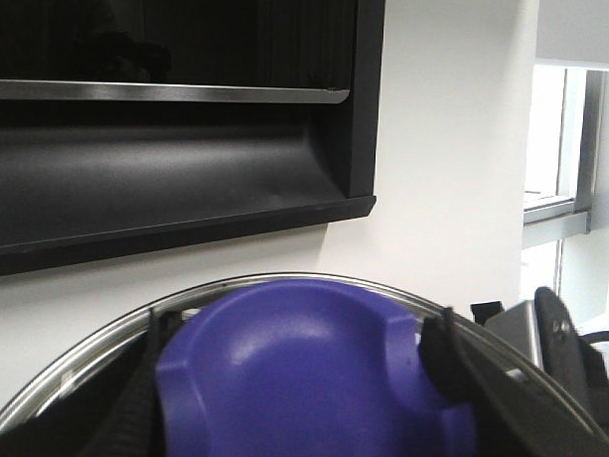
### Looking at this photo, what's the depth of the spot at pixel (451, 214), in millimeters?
It's about 681mm away.

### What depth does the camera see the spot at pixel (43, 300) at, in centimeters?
Close to 41.3cm.

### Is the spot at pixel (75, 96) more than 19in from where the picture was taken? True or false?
False

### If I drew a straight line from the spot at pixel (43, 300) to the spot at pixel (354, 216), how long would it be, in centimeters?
Looks like 29.0cm.

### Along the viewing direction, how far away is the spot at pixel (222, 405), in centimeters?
Its depth is about 9.5cm.

